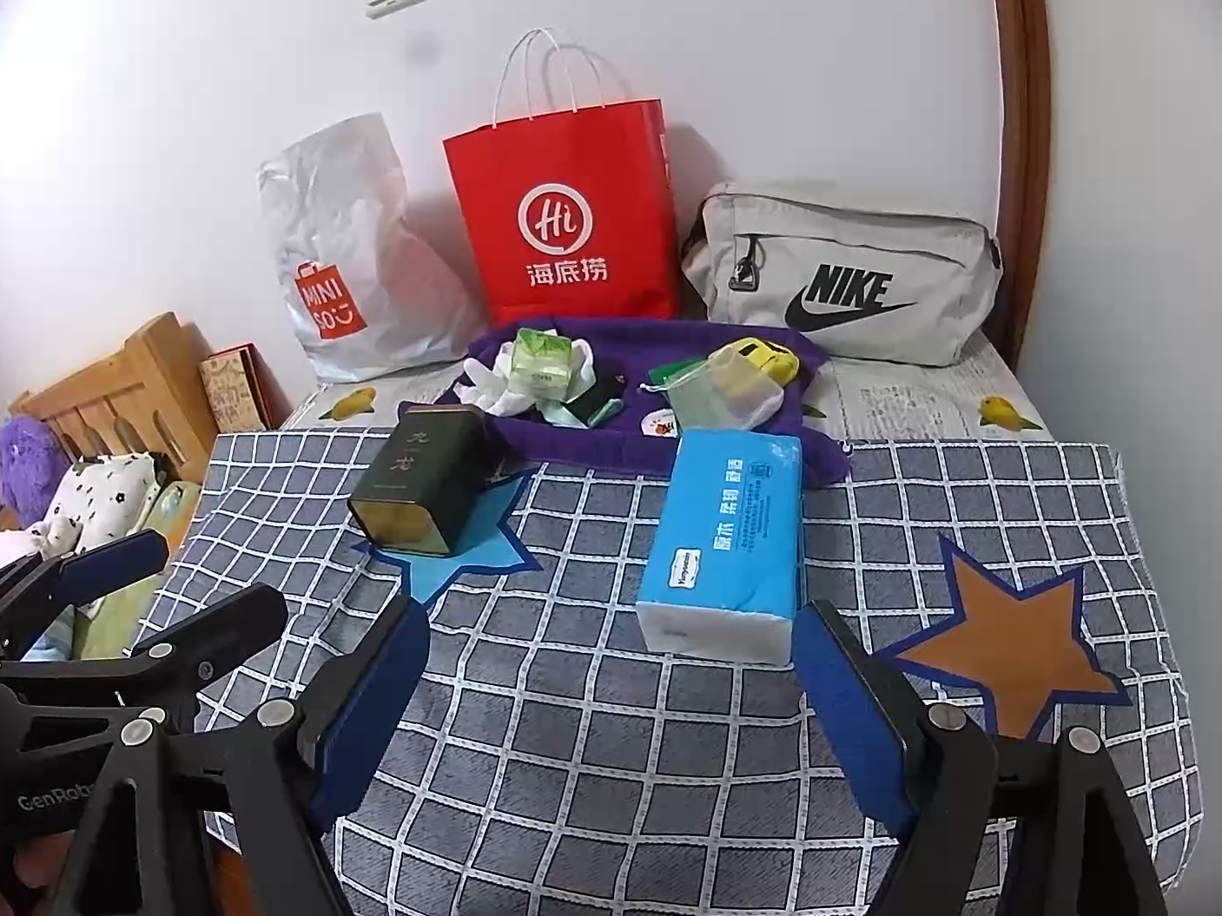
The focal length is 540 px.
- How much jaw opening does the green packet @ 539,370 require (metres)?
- 0.055 metres
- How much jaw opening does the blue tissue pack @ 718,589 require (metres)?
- 0.086 metres
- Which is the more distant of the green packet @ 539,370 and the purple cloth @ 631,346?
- The purple cloth
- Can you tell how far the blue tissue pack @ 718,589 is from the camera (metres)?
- 0.279 metres
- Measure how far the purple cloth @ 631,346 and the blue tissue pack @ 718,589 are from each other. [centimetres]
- 37.1 centimetres
